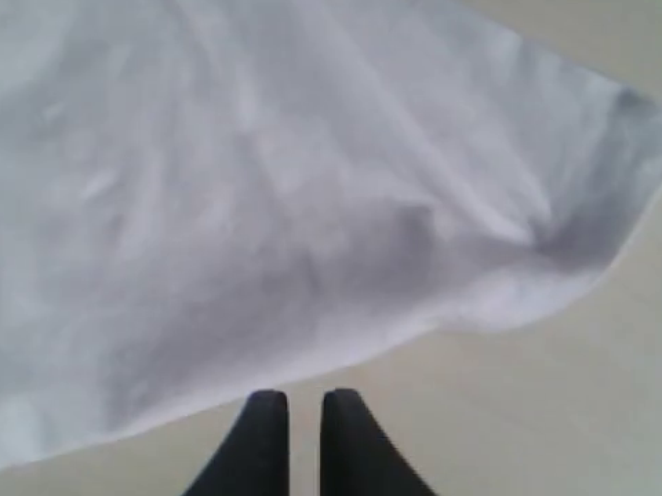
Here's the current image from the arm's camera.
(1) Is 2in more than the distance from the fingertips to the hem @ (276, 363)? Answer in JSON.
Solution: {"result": false}
